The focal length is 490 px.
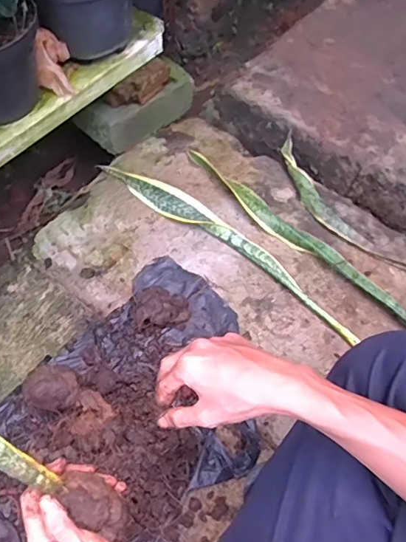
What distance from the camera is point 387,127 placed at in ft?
3.44

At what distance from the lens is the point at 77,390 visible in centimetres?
62.0

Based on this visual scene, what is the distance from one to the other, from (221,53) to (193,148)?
1.696 ft

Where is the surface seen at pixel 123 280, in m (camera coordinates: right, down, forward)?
(-0.129, 0.016, 0.784)

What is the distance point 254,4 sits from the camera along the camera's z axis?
148.0cm

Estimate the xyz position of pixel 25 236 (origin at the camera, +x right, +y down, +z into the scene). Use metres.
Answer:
(-0.351, -0.067, 0.948)

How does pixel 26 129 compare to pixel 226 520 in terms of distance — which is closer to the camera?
pixel 226 520

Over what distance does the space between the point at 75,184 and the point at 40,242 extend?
0.890 ft

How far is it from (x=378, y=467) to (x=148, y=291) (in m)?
0.42

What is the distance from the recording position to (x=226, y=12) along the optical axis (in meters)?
1.36

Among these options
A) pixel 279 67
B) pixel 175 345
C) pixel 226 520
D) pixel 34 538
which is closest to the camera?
pixel 34 538

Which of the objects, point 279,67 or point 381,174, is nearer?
point 381,174

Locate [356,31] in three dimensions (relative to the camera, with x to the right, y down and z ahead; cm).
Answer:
(35.3, -55.3, 122.3)

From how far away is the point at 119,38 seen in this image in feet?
2.70

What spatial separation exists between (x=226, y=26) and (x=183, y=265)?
85.5 cm

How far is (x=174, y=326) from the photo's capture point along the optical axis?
0.74 meters

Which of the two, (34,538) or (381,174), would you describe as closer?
(34,538)

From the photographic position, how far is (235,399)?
41.5 cm

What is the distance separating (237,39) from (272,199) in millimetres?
750

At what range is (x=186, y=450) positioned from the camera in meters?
0.63

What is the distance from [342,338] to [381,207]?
0.37m

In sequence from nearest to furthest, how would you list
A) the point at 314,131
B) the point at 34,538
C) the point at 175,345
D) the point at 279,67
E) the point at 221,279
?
the point at 34,538, the point at 175,345, the point at 221,279, the point at 314,131, the point at 279,67

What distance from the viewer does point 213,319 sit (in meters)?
0.74
